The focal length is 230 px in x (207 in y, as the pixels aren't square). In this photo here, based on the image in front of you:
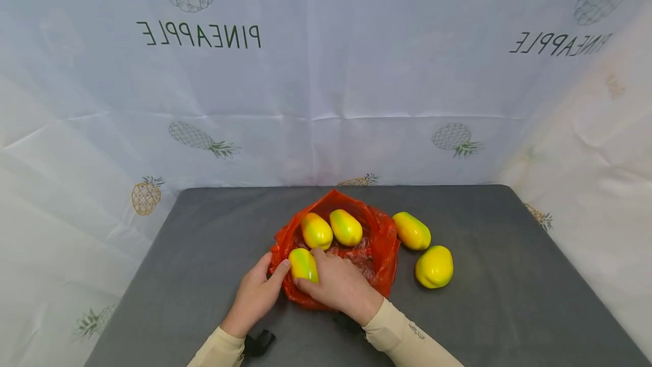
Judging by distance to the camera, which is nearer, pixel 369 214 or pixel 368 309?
pixel 368 309

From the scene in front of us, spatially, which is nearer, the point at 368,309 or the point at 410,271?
the point at 368,309

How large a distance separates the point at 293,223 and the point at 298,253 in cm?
7.2

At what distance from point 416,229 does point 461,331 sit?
0.734ft

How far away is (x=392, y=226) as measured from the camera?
0.515 metres

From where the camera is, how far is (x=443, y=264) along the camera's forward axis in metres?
0.492

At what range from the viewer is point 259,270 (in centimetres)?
42.8

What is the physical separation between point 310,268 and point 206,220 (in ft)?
1.079

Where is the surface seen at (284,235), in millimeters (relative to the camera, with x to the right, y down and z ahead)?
(-87, 121, 491)

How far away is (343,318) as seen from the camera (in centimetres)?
39.2

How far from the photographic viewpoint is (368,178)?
69.3 centimetres

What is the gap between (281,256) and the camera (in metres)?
0.481

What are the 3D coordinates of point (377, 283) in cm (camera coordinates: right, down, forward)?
(9.5, 20.8, 43.9)

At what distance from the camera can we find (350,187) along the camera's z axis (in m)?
0.744

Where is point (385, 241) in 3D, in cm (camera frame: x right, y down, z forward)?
(12.7, 14.0, 50.7)

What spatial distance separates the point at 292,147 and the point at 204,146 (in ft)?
0.696

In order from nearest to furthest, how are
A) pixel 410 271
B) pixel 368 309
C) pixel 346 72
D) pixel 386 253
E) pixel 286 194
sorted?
1. pixel 368 309
2. pixel 346 72
3. pixel 386 253
4. pixel 410 271
5. pixel 286 194

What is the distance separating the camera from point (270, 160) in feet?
2.020

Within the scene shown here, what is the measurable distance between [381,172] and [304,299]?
0.419 m

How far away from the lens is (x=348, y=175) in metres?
0.682

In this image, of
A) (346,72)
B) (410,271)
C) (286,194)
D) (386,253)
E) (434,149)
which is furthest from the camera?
(286,194)

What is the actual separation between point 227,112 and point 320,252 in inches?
14.73

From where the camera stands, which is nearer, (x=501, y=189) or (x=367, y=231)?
(x=367, y=231)
